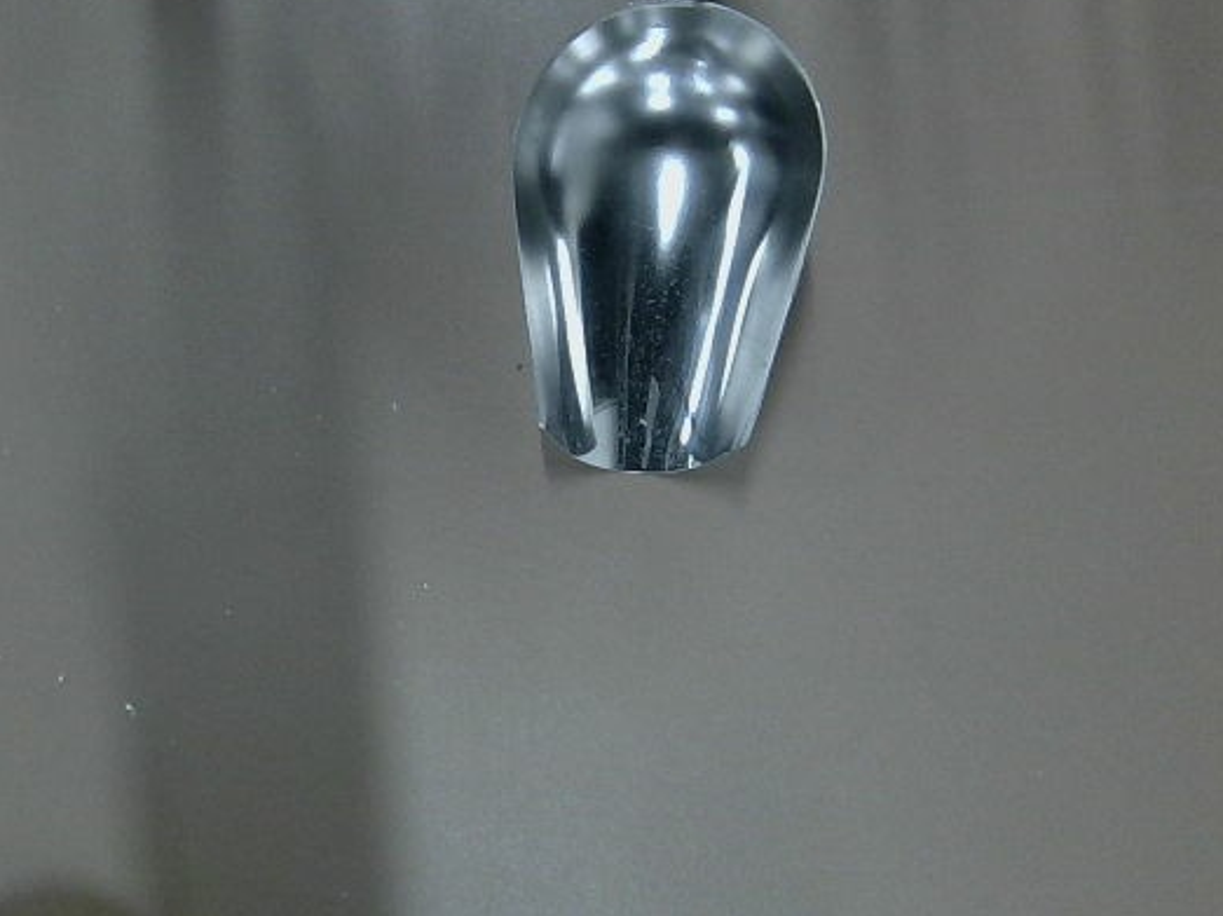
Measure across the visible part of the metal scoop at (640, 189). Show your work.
Real size: about 9.3 cm
Endpoints: (516, 189), (818, 189)
Apparent size = 818 - 516 = 302 px
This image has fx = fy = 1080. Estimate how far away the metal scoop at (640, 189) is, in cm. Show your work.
Distance = focal length * real size / apparent size = 1080 * 9.3 / 302 = 33.3 cm
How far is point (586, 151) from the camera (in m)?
0.338
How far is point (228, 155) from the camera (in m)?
0.380
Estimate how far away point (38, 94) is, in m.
0.384
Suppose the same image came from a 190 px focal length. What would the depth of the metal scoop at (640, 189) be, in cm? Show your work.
Distance = focal length * real size / apparent size = 190 * 9.3 / 302 = 5.9 cm
